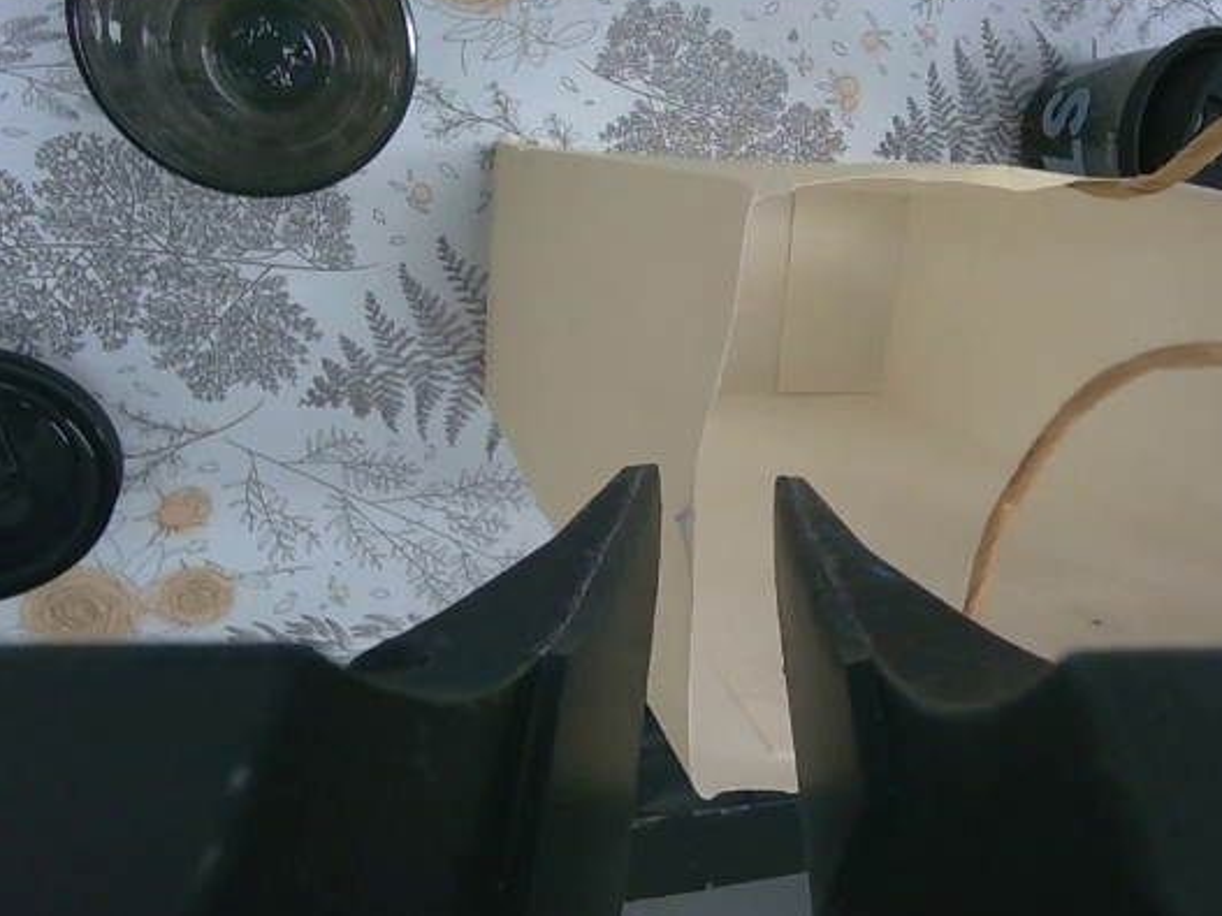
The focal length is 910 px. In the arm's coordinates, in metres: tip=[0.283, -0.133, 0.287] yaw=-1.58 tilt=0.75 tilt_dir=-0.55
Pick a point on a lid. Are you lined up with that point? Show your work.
Lid: pixel (56, 437)
Going straight down, the gripper lands at: (447, 280)
Offset right in the image ~ -0.143 m
Offset up in the image ~ -0.045 m
Image right, in the arm's axes = (cos(yaw), sin(yaw)) = (cos(-1.58), sin(-1.58)) = (-0.009, -1.000)
Image up, in the arm's axes = (-sin(yaw), cos(yaw)) = (1.000, -0.009)
Move = offset right * image right + offset up * image up = -0.143 * (-0.009, -1.000) + (-0.045) * (1.000, -0.009) = (-0.044, 0.143) m
Goal = tip + move = (0.283, -0.133) + (-0.044, 0.143) = (0.239, 0.010) m
Length of the move = sqrt((-0.044)**2 + 0.143**2) = 0.150 m
Lined up (within 0.02 m)? 0.150 >= 0.02, so no
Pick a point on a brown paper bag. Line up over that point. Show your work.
Brown paper bag: pixel (870, 332)
Going straight down, the gripper lands at: (447, 280)
Offset right in the image ~ 0.192 m
Offset up in the image ~ -0.032 m
Image right, in the arm's axes = (cos(yaw), sin(yaw)) = (cos(-1.58), sin(-1.58)) = (-0.009, -1.000)
Image up, in the arm's axes = (-sin(yaw), cos(yaw)) = (1.000, -0.009)
Move = offset right * image right + offset up * image up = 0.192 * (-0.009, -1.000) + (-0.032) * (1.000, -0.009) = (-0.034, -0.192) m
Goal = tip + move = (0.283, -0.133) + (-0.034, -0.192) = (0.249, -0.325) m
Length of the move = sqrt((-0.034)**2 + (-0.192)**2) = 0.195 m
Already lined up (within 0.02 m)? 0.195 >= 0.02, so no
